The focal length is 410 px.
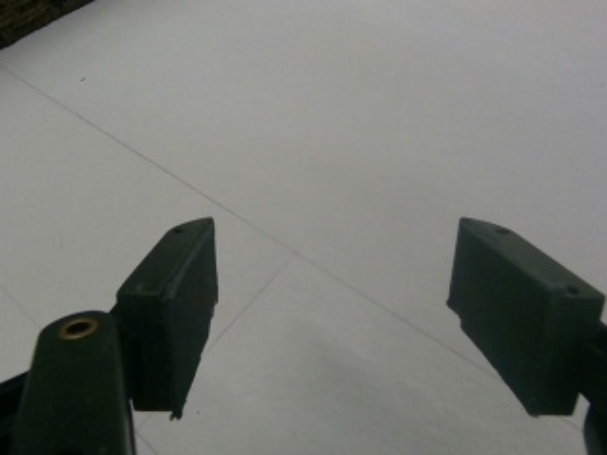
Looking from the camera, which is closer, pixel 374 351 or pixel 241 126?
pixel 374 351

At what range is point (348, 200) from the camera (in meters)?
0.199

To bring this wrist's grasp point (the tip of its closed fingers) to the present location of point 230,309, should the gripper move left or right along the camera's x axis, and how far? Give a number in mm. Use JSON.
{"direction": "left", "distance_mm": 37}

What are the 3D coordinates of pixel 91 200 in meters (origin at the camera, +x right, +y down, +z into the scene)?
(-0.109, -0.014, 0.211)

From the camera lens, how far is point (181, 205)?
0.670 feet

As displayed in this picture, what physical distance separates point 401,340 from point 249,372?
0.059 meters

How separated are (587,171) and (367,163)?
104 mm

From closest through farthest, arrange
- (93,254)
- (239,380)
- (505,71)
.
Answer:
1. (239,380)
2. (93,254)
3. (505,71)

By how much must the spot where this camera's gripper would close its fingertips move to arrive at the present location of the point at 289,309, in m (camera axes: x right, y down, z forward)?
(-0.013, 0.027, 0.056)

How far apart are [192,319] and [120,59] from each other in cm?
26.3

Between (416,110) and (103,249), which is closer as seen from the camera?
(103,249)

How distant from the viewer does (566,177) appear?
0.197 meters

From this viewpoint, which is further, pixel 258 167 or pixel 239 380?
pixel 258 167

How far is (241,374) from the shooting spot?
0.155 meters

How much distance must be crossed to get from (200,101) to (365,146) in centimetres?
10.6

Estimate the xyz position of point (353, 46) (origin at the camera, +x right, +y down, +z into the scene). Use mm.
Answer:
(33, -119, 271)

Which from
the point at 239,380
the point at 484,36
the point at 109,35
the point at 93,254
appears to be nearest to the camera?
the point at 239,380

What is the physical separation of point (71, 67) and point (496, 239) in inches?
11.89

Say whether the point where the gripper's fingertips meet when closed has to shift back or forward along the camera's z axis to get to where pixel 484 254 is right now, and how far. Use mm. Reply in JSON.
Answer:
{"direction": "back", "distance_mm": 25}

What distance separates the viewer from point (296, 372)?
154 millimetres

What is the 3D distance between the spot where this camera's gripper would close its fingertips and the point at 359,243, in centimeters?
7.4

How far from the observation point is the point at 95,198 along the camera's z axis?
0.692 feet

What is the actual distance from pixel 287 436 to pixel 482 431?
0.216ft

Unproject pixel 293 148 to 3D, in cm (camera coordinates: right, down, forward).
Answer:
(-0.6, -4.2, 22.1)

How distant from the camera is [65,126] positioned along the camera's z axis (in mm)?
246

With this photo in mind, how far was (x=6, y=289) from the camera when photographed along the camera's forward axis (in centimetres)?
18.4

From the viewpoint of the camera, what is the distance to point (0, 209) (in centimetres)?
21.2
